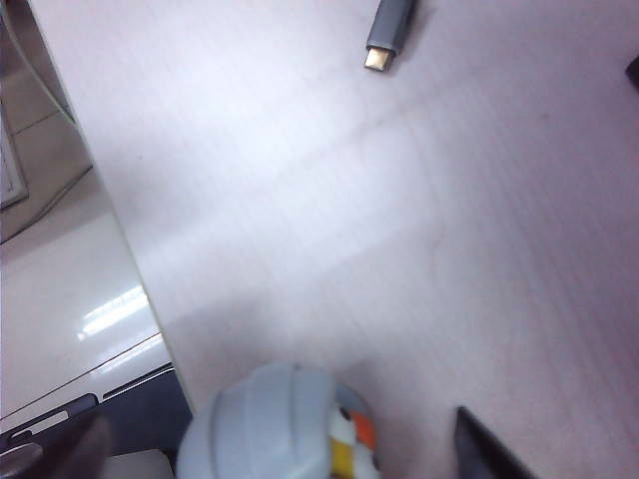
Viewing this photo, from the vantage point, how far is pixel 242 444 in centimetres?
7.4

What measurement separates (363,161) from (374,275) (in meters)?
0.039

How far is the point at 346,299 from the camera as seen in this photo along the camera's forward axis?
0.140 metres

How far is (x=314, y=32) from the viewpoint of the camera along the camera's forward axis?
0.169 metres

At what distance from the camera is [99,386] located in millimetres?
864

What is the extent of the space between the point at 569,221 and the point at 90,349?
3.083 feet

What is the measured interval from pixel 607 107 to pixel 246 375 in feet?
0.468

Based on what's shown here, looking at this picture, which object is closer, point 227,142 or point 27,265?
point 227,142

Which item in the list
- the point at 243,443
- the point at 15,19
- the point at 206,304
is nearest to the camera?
the point at 243,443

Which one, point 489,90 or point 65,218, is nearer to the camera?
point 489,90

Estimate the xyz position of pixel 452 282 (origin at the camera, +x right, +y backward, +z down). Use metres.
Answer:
(0.039, -0.138, 0.014)

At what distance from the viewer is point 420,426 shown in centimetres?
12.9

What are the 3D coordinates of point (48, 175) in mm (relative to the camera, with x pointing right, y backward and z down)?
(-625, -1031, -142)

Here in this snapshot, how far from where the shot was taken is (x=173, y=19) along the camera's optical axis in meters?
0.178

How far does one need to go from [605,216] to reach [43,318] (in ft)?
3.392

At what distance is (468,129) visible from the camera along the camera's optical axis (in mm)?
151

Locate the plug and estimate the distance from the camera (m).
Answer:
[383,40], 0.158 m

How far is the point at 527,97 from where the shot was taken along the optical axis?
5.97 inches
